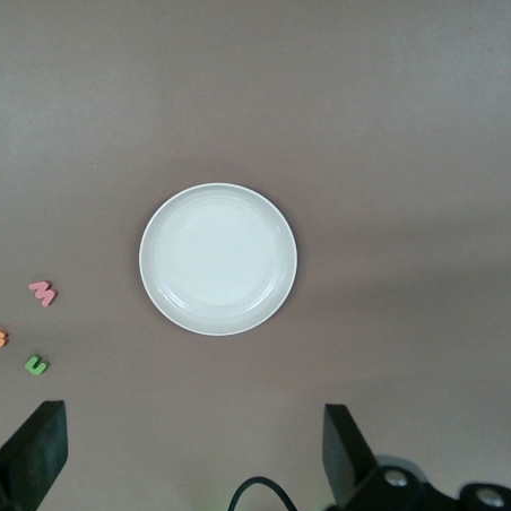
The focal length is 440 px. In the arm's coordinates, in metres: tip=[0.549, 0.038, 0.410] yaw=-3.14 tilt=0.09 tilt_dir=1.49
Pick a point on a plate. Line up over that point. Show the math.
Plate: pixel (218, 256)
Where the gripper would land: (218, 236)
Error right in the image ≈ 0.000 m
Error up in the image ≈ -0.026 m
Image right, in the arm's axes = (cos(yaw), sin(yaw)) = (cos(-3.14), sin(-3.14)) = (-1.000, -0.002)
Image up, in the arm's axes = (-sin(yaw), cos(yaw)) = (0.002, -1.000)
Move = error right × image right + error up × image up = 0.000 × (-1.000, -0.002) + (-0.026) × (0.002, -1.000) = (0.000, 0.026) m
New position = tip + move = (0.549, 0.038) + (0.000, 0.026) = (0.549, 0.064) m
Length of the move = √(0.000² + 0.026²) = 0.026 m
Lined up to begin with (within 0.02 m)? 0.026 ≥ 0.02, so no
